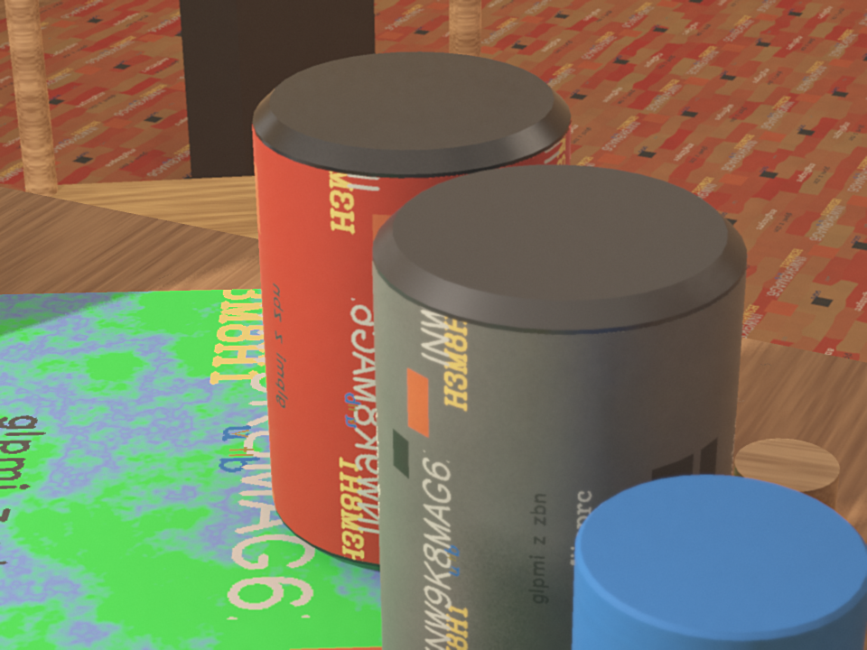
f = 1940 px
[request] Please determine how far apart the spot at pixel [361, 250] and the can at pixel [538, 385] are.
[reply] 8.4 cm
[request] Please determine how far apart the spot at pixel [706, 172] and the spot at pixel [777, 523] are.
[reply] 267.3 cm
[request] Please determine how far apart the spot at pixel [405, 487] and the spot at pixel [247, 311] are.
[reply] 22.3 cm
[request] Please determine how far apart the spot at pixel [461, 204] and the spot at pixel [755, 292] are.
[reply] 223.6 cm
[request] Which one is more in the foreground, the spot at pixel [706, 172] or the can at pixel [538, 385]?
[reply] the can at pixel [538, 385]
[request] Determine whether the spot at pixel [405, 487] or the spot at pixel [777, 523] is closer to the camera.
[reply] the spot at pixel [777, 523]
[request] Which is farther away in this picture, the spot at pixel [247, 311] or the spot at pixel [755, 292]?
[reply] the spot at pixel [755, 292]
